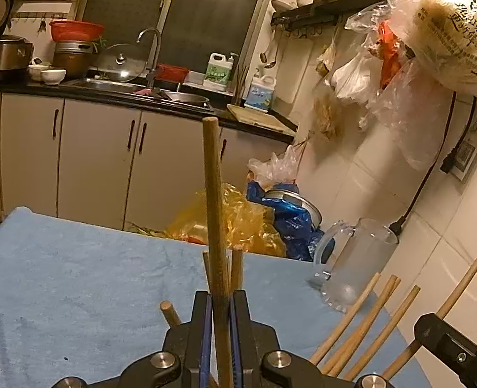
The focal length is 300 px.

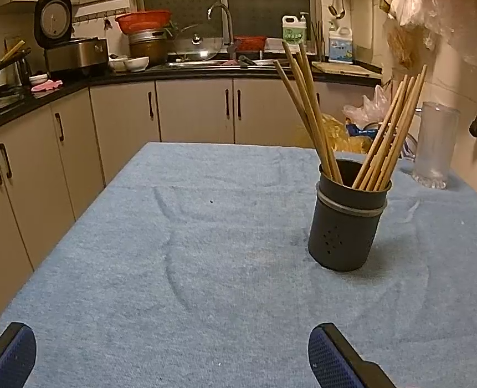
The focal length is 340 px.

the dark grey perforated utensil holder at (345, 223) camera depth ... 33.9 centimetres.
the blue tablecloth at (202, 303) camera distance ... 30.9 centimetres.
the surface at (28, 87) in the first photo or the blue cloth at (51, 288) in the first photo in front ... The blue cloth at (51, 288) in the first photo.
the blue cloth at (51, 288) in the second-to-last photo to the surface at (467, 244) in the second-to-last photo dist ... 72.7 centimetres.
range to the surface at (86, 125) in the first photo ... 121.3 centimetres.
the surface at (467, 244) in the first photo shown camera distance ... 48.4 centimetres.
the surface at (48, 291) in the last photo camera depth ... 29.9 centimetres.
